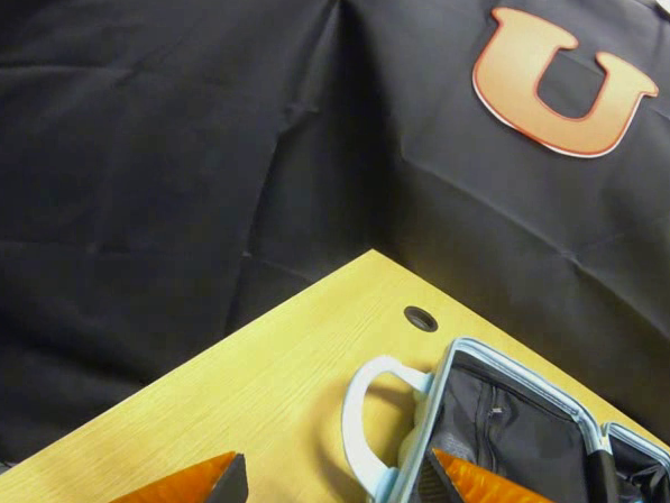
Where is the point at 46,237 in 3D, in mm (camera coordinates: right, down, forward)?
(-434, -49, 417)

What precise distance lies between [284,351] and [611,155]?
0.59 meters

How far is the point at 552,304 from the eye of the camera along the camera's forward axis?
512mm

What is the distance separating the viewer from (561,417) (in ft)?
0.93

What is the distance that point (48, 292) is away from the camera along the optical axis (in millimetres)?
445

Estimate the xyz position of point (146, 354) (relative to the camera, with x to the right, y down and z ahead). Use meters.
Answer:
(-0.359, 0.205, 0.585)

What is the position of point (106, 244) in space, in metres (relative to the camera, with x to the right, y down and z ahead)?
(-0.359, -0.029, 0.487)

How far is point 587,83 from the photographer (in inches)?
17.24

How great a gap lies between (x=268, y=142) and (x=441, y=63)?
0.34 metres

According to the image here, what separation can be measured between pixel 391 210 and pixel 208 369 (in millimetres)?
467

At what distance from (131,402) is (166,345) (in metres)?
0.49

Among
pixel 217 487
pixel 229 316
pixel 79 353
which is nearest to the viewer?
pixel 217 487

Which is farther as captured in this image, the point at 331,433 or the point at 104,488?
the point at 331,433

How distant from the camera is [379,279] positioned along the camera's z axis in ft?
1.69

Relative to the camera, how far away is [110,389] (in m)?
0.56

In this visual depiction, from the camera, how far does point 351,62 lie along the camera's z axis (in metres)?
0.56

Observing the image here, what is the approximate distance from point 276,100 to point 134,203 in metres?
0.30

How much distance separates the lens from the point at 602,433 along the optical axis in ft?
0.84

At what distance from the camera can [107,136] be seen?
1.397ft

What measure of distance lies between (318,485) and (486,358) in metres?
0.22

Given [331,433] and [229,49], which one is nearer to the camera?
[331,433]

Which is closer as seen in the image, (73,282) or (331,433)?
(331,433)

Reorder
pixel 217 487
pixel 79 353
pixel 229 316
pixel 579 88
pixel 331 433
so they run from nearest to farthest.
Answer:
pixel 217 487
pixel 331 433
pixel 579 88
pixel 79 353
pixel 229 316
